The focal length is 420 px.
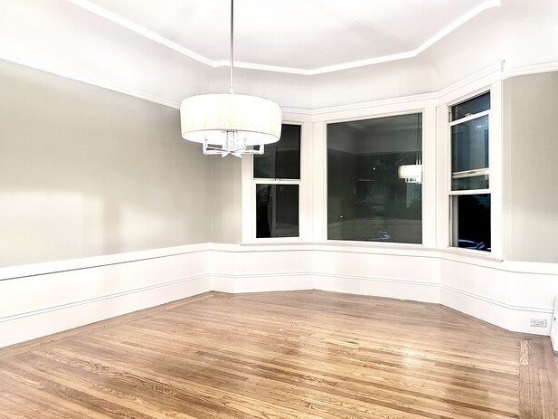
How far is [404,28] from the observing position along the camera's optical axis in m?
4.26

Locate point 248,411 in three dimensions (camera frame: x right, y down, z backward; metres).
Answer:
(-0.18, 1.20, -2.50)

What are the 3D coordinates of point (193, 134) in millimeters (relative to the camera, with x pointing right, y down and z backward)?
(-644, -569, -3195)

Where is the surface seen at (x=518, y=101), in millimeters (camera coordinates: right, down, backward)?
(2287, -1027, -4004)

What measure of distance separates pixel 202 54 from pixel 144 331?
315 centimetres

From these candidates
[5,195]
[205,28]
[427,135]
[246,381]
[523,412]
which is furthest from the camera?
[427,135]

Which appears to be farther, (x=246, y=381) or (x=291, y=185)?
(x=291, y=185)

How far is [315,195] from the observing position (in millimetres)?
5958

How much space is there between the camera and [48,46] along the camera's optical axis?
3.84 metres

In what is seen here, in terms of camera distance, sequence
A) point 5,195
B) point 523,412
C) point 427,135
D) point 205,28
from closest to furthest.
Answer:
point 523,412 → point 5,195 → point 205,28 → point 427,135

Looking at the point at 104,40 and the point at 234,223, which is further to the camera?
the point at 234,223

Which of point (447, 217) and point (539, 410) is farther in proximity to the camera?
point (447, 217)

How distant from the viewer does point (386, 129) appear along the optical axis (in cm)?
561

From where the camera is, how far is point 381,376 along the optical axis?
3004 millimetres

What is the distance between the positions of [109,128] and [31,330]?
6.93 ft

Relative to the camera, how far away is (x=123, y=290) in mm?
4661

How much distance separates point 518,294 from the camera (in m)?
3.99

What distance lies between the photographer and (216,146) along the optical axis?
5.20m

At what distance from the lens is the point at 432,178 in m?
5.17

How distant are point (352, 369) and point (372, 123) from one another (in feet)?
11.7

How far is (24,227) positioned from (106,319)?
1.31 metres

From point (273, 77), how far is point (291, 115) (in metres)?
0.59

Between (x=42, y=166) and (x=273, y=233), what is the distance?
3.03 m
